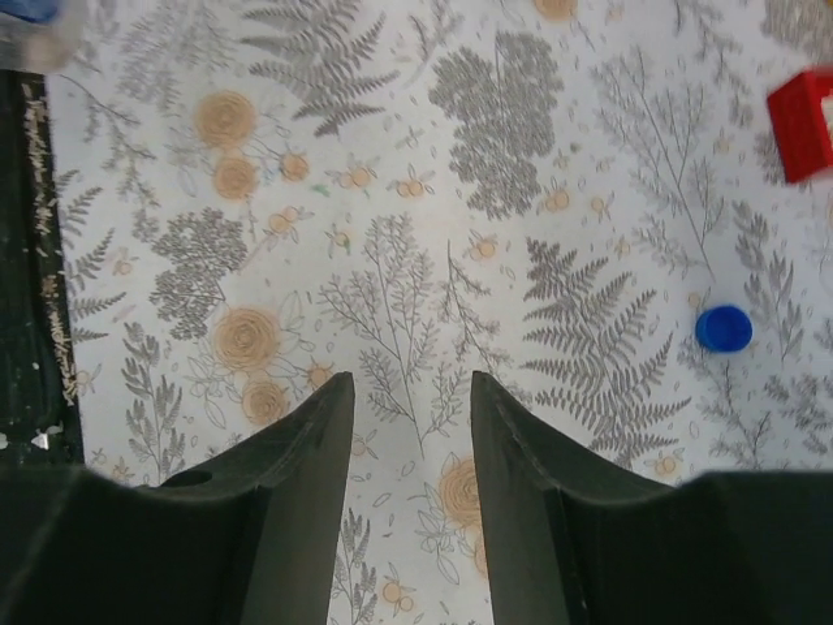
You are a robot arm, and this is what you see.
To spot the red box at [802, 136] near the beginning of an edge-to-edge sweep of the photo, should the sweep begin at the left or right edge? Answer: right
Would the red box at [802, 136] sit on the right once the photo is rotated through 180 degrees? Answer: no
